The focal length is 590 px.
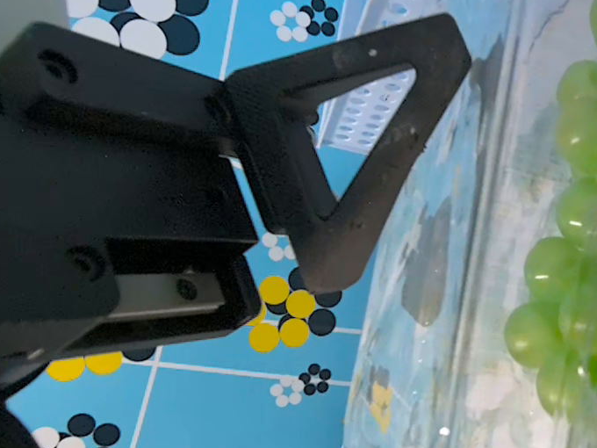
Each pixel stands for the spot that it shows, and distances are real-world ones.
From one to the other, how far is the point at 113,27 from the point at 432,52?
1.790ft

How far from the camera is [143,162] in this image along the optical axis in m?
0.178

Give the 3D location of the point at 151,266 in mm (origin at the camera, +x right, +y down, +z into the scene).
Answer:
(-33, 10, 173)

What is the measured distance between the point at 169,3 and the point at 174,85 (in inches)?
19.57

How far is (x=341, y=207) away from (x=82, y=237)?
0.187 ft

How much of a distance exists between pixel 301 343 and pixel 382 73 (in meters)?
0.508

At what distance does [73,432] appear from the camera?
2.116 ft

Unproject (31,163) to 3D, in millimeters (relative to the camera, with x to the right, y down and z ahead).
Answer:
(-51, -11, 159)

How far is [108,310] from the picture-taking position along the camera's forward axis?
144mm

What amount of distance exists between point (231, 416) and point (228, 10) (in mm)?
369

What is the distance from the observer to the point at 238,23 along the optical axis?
2.152 feet

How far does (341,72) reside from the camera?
0.173 metres

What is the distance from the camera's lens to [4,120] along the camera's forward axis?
0.528ft

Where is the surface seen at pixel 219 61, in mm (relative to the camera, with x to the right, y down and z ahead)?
(-63, -145, 657)

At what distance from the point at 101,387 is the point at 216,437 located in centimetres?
10.7

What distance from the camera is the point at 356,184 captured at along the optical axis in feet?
0.547

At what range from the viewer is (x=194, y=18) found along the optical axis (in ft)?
2.152

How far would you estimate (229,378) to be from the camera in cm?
64.8
